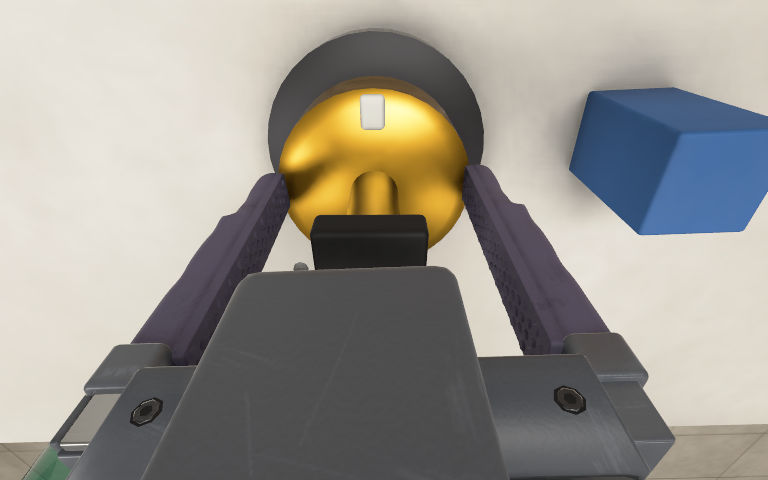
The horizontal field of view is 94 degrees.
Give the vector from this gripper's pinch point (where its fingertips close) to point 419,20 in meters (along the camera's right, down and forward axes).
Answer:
(0.023, -0.091, 0.024)

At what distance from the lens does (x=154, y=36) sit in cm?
19.5

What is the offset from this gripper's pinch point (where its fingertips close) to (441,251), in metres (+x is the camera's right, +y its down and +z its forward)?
(0.048, 0.034, 0.109)

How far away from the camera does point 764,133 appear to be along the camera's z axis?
144 mm

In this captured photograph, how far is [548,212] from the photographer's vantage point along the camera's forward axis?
10.09 inches

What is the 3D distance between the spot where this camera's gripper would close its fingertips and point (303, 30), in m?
0.099

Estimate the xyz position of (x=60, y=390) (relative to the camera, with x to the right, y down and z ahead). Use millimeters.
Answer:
(-336, 156, 374)

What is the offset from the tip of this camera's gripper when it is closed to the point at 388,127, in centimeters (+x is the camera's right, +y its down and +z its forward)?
(0.6, -2.2, -1.6)

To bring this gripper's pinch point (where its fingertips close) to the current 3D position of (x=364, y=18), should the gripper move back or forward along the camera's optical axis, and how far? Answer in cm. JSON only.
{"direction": "forward", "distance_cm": 2.4}

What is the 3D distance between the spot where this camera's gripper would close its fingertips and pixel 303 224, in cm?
4.1

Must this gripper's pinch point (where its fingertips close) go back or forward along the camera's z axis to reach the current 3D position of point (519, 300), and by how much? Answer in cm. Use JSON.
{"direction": "back", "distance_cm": 7.0}

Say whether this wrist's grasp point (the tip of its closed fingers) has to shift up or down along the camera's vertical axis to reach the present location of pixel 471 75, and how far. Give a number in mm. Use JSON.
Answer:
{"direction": "up", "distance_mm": 69}

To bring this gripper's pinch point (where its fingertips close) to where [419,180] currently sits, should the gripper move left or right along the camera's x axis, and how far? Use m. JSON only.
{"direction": "right", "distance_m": 0.020}

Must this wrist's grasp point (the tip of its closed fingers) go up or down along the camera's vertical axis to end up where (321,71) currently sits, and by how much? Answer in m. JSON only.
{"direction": "up", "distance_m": 0.060}

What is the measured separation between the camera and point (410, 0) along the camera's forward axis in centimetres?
18.6

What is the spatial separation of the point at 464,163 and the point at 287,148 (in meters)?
0.079

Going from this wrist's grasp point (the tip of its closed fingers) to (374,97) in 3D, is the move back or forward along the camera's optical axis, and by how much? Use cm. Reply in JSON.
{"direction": "back", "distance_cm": 2.6}

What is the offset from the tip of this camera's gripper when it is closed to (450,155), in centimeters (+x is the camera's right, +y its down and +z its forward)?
(3.3, -1.2, -0.9)

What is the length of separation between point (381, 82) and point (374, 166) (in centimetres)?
3.6

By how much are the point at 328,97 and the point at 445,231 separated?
84mm
